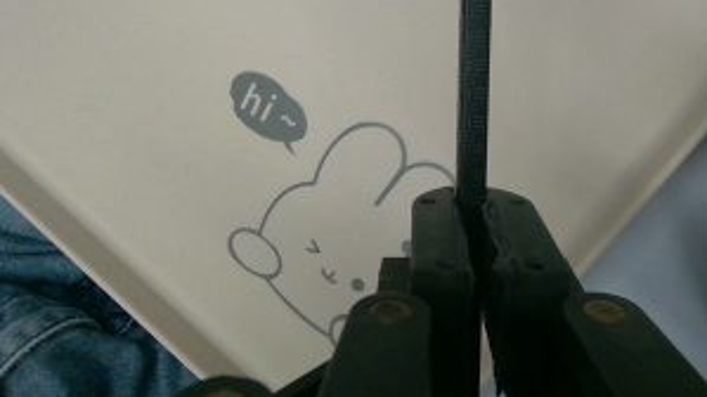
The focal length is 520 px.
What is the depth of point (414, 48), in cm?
16.7
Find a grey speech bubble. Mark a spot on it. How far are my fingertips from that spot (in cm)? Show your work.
Where the fingertips would meet: pixel (465, 230), depth ≈ 11.2 cm
Grey speech bubble: pixel (268, 109), depth ≈ 17.8 cm
Ahead = object depth - fingertip depth = 17.8 - 11.2 = 6.6 cm
Right of the fingertips ≈ -6.3 cm
Down from the fingertips ≈ -3.8 cm
Straight-line distance = √(ahead² + right² + down²) = √(6.6² + (-6.3)² + (-3.8)²) = 9.9 cm
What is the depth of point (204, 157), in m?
0.18
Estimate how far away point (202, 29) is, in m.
0.18
